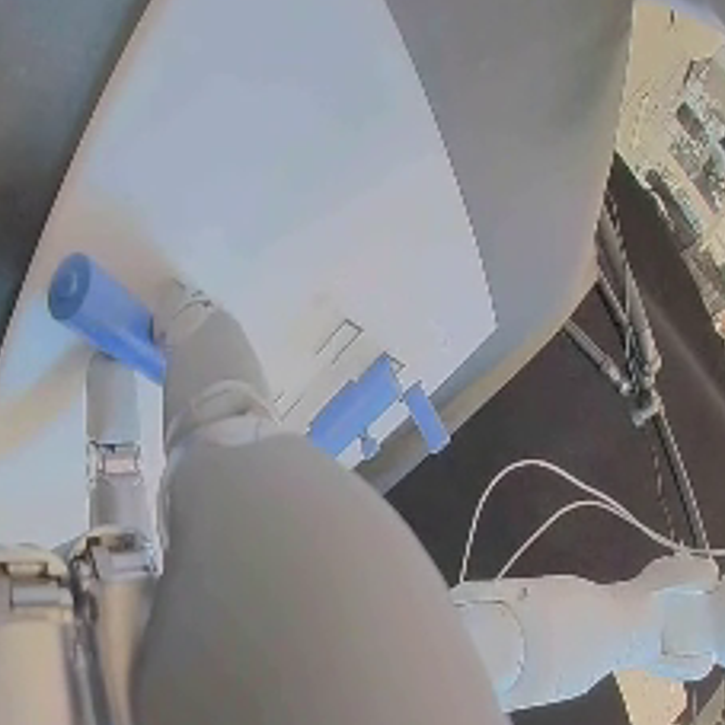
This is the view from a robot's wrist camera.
Input: camera distance: the surface at (269, 295) less than the surface at (266, 206)? Answer in JSON.
Output: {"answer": false}
Input: For the log: distance between the surface at (343, 250) and the surface at (269, 295) in centimetres? Answer in JSON.
Output: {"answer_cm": 3.2}
Input: What's the camera depth reading for the surface at (499, 340) in centimetres? Answer in JSON.
Output: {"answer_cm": 47.2}
Input: how far apart the surface at (266, 206) and the surface at (336, 305)
(in centimetres) Answer in JSON.
Output: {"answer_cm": 7.0}
Input: Is the surface at (336, 305) nearer the camera than the surface at (221, 199) is? Answer in JSON.
Output: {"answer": false}
Input: When you look at this photo, can you tell me which of the two, the surface at (515, 202) or the surface at (343, 250), is positioned farther away from the camera that took it? Answer in JSON.
Output: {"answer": "surface at (515, 202)"}
